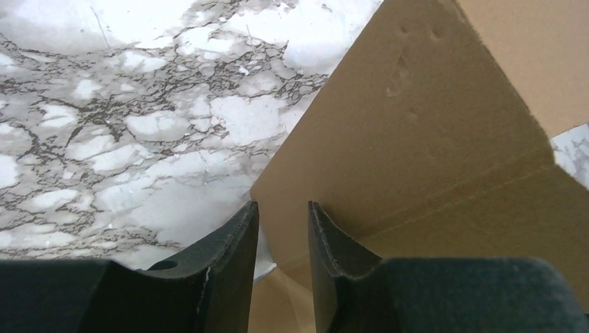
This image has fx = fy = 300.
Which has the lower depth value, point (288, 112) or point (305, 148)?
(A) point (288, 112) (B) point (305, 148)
B
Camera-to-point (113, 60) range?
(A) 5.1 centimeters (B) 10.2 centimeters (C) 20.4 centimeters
C
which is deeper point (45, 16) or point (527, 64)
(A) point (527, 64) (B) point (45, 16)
B
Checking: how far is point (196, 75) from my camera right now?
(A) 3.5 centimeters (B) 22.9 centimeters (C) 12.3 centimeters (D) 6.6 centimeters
B
